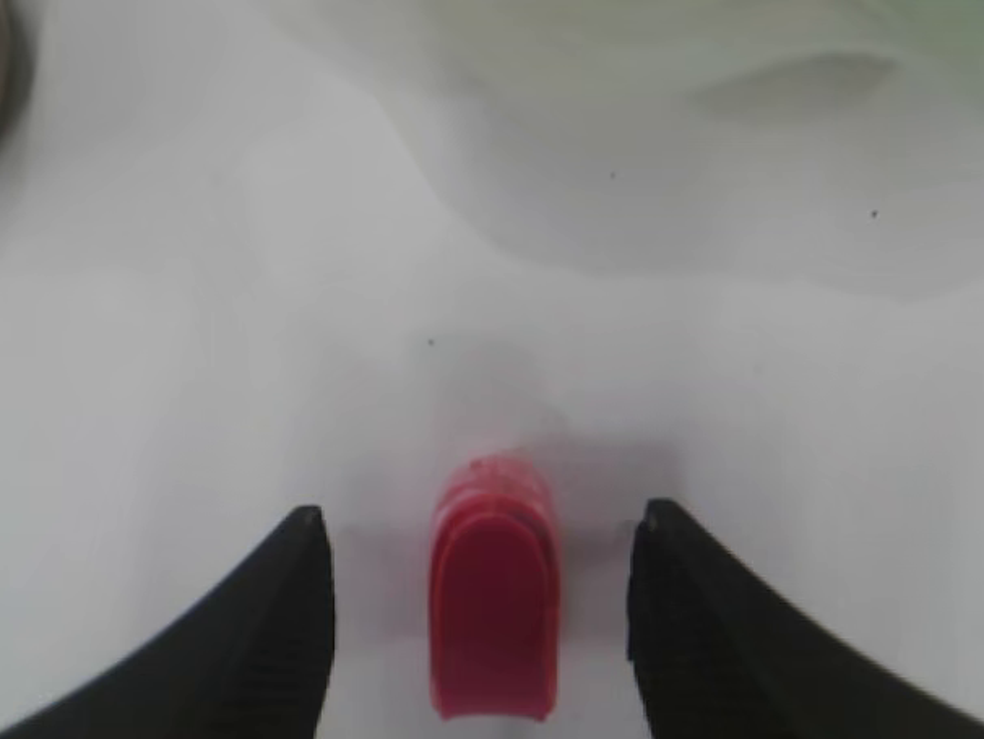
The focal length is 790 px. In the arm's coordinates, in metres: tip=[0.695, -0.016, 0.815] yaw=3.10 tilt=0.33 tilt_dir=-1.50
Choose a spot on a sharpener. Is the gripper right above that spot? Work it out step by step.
Sharpener: at (496, 609)
Where the gripper would land: (476, 525)
Error right in the image ~ 0.003 m
Error up in the image ~ -0.010 m
Image right, in the arm's axes = (cos(yaw), sin(yaw)) = (cos(3.10), sin(3.10)) = (-0.999, 0.042)
Image up, in the arm's axes = (-sin(yaw), cos(yaw)) = (-0.042, -0.999)
Move = error right * image right + error up * image up = 0.003 * (-0.999, 0.042) + (-0.010) * (-0.042, -0.999) = (-0.003, 0.010) m
New position = tip + move = (0.695, -0.016) + (-0.003, 0.010) = (0.692, -0.006) m
Distance to move = sqrt((-0.003)**2 + 0.010**2) = 0.010 m
Lined up (within 0.02 m)? 0.010 < 0.02, so yes
